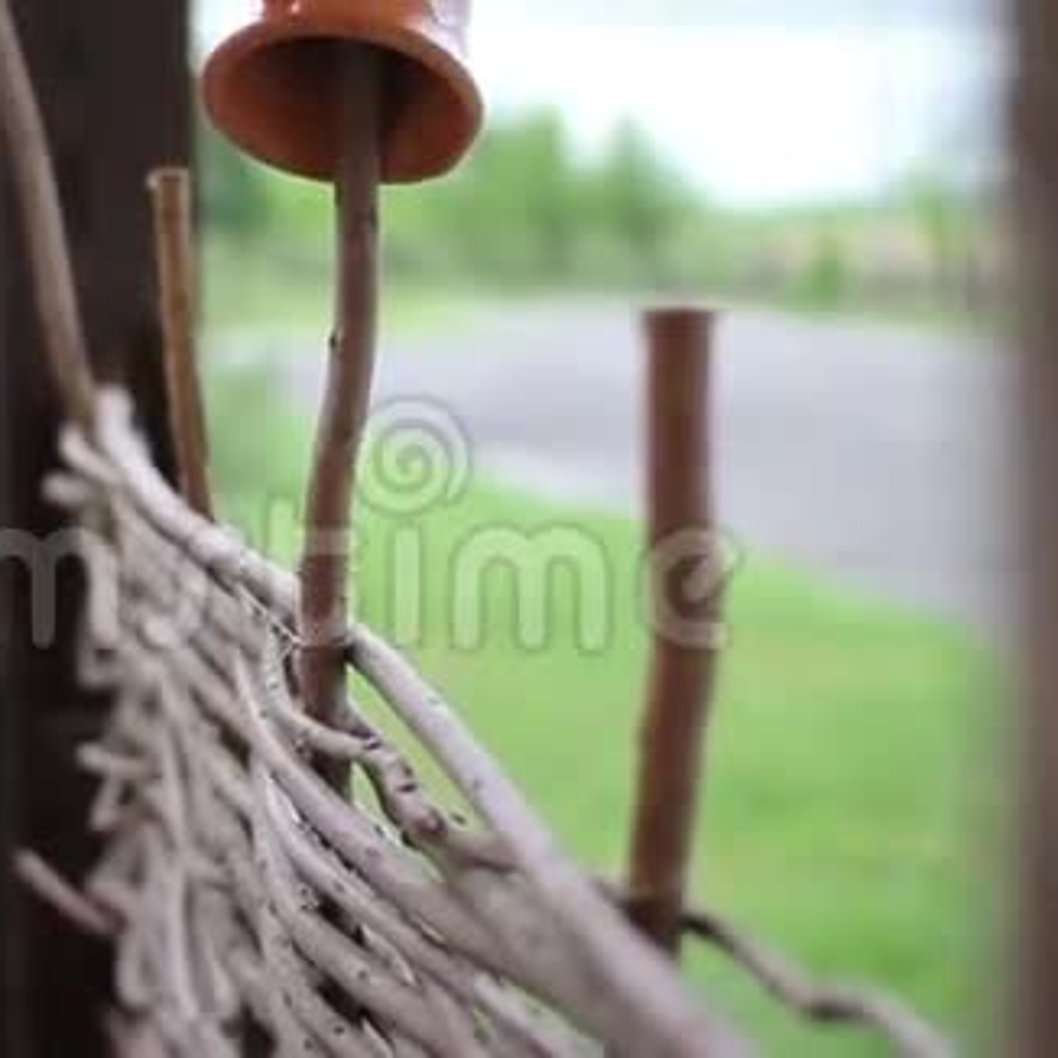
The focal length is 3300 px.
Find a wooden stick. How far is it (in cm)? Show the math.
Position in the image: (345, 384)
Edge pixels: (319, 715), (365, 47)
Span in pixels = sqrt((365 - 319)^2 + (715 - 47)^2) = 670 px
Actual span: about 34.2 cm
Distance from the camera = focal length * actual span / span in pixels = 3300 * 34.2 / 670 = 168.4 cm
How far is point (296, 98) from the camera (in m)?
1.680
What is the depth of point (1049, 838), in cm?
111.9
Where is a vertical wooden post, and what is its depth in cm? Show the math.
Position in the image: (676, 621)
Edge pixels: (670, 952), (683, 309)
Span in pixels = sqrt((683 - 670)^2 + (952 - 309)^2) = 643 px
Actual span: about 28.7 cm
Distance from the camera = focal length * actual span / span in pixels = 3300 * 28.7 / 643 = 147.3 cm
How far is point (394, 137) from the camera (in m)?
1.659
